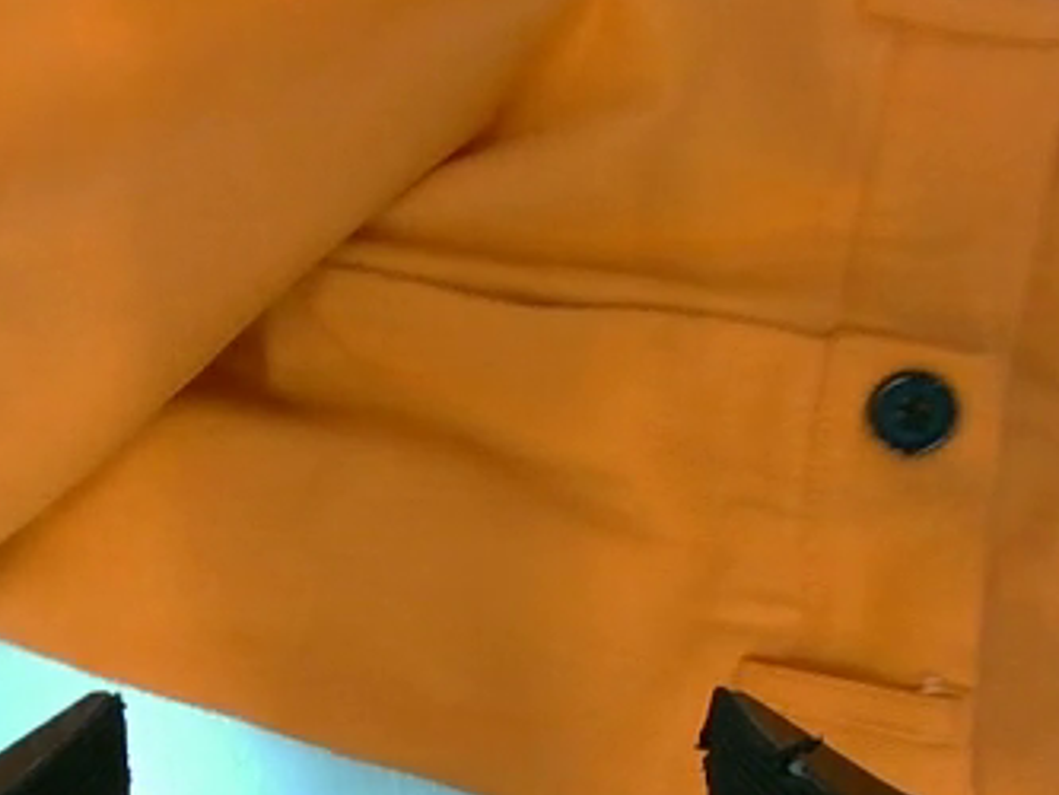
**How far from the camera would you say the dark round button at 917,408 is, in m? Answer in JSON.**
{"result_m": 0.305}

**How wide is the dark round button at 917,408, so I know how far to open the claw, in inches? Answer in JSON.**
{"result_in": 0.9}

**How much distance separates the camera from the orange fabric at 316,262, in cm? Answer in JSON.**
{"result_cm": 32.5}

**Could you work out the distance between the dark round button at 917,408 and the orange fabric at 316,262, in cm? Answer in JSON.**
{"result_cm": 15.6}

